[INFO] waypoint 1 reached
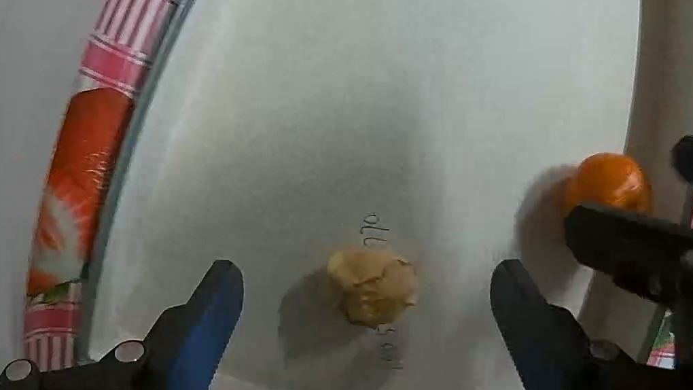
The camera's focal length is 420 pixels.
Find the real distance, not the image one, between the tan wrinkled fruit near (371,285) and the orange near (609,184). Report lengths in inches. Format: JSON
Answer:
{"value_in": 3.7}
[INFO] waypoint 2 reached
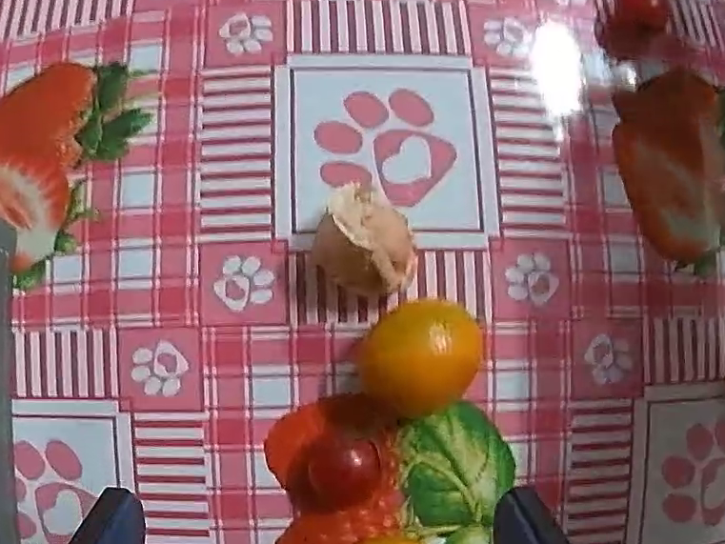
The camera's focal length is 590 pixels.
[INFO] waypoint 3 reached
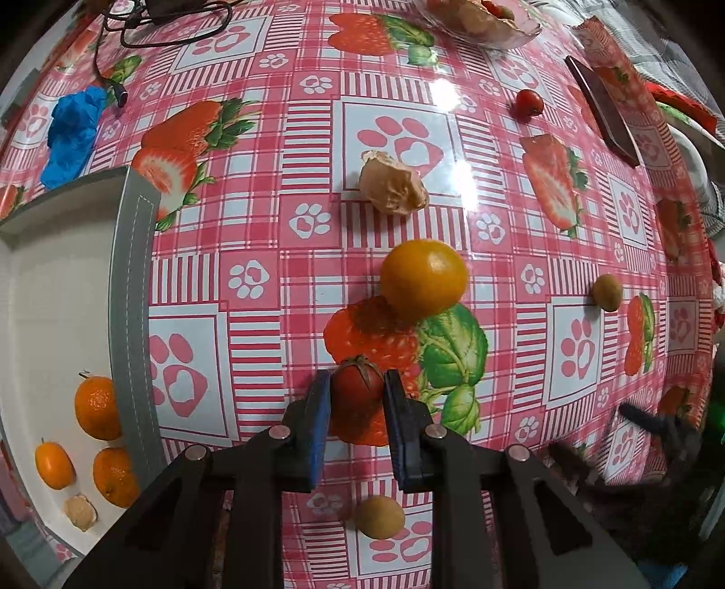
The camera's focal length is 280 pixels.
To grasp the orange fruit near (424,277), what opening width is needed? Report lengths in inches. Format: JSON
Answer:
{"value_in": 1.4}
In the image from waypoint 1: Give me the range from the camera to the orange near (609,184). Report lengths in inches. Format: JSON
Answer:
{"value_in": 5.3}
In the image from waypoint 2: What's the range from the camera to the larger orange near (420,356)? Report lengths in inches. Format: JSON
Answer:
{"value_in": 6.4}
